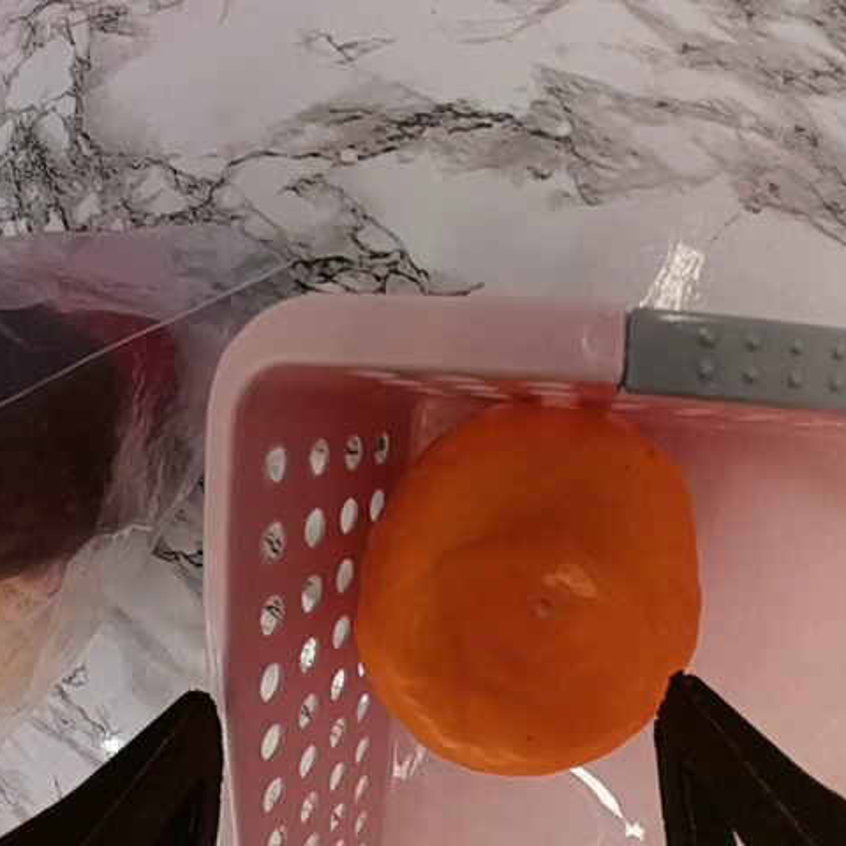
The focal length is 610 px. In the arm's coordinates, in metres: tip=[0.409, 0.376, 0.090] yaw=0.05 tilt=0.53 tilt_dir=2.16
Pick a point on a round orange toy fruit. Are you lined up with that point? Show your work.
Round orange toy fruit: at (527, 608)
Spot straight below the gripper: (458, 686)
Gap right in the picture ≈ 0.013 m
Gap up in the picture ≈ 0.015 m
Picture right, in the arm's axes = (cos(yaw), sin(yaw)) = (cos(0.05), sin(0.05)) = (0.999, 0.050)
Picture up, in the arm's axes = (-sin(yaw), cos(yaw)) = (-0.050, 0.999)
Move = gap right * picture right + gap up * picture up = 0.013 * (0.999, 0.050) + 0.015 * (-0.050, 0.999) = (0.012, 0.016) m
Target = tip + move = (0.409, 0.376) + (0.012, 0.016) = (0.421, 0.392) m
Distance to move = sqrt(0.012^2 + 0.016^2) = 0.02000 m
Lined up (within 0.02 m)? 0.02000 >= 0.02, so no
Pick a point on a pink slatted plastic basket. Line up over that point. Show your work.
Pink slatted plastic basket: at (408, 335)
Spot straight below the gripper: (458, 686)
Gap right in the picture ≈ -0.001 m
Gap up in the picture ≈ 0.063 m
Picture right, in the arm's axes = (cos(yaw), sin(yaw)) = (cos(0.05), sin(0.05)) = (0.999, 0.050)
Picture up, in the arm's axes = (-sin(yaw), cos(yaw)) = (-0.050, 0.999)
Move = gap right * picture right + gap up * picture up = -0.001 * (0.999, 0.050) + 0.063 * (-0.050, 0.999) = (-0.004, 0.063) m
Target = tip + move = (0.409, 0.376) + (-0.004, 0.063) = (0.405, 0.439) m
Distance to move = sqrt((-0.004)^2 + 0.063^2) = 0.063 m
Already lined up (within 0.02 m)? 0.063 >= 0.02, so no
